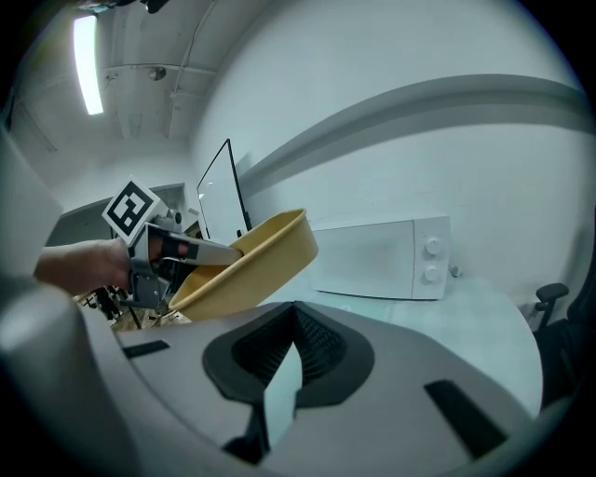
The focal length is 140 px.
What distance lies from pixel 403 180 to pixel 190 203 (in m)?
3.022

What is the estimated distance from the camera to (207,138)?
4.715 feet

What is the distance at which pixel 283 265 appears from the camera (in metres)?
0.124

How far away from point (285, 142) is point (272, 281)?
846 millimetres

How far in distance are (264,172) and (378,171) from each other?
0.885 meters

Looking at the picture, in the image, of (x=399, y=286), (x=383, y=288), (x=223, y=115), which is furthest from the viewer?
(x=223, y=115)

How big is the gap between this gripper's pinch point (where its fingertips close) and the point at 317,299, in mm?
443

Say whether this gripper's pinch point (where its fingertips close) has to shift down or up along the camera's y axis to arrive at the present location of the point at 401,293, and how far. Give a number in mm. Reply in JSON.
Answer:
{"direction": "down", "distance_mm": 122}

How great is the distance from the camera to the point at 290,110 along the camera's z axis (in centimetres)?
64.1

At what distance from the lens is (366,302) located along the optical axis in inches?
16.28

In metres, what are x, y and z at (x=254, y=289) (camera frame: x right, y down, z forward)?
(-0.037, 0.046, 0.114)

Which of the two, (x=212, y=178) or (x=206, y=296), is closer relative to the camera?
(x=206, y=296)

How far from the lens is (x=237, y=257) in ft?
0.618

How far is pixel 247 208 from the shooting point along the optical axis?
1452mm

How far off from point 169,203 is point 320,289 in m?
5.351

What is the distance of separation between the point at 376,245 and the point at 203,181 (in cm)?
180.5

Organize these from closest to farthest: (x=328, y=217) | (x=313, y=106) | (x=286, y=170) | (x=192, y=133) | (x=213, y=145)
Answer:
1. (x=313, y=106)
2. (x=328, y=217)
3. (x=286, y=170)
4. (x=213, y=145)
5. (x=192, y=133)

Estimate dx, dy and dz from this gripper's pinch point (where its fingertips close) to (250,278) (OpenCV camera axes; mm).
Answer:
(-32, -18, 3)

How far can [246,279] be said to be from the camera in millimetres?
108

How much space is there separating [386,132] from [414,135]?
137mm

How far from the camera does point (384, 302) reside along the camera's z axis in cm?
38.6

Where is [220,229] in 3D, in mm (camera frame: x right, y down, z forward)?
(-823, -66, 1374)

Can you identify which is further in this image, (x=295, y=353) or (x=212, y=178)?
(x=212, y=178)

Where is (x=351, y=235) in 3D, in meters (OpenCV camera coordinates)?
(0.156, -0.002, 0.396)

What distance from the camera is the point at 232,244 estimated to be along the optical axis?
20.1cm

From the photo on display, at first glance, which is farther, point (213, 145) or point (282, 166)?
point (213, 145)

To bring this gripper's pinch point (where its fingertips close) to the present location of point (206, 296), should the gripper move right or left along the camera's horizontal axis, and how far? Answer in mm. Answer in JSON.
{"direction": "left", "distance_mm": 65}
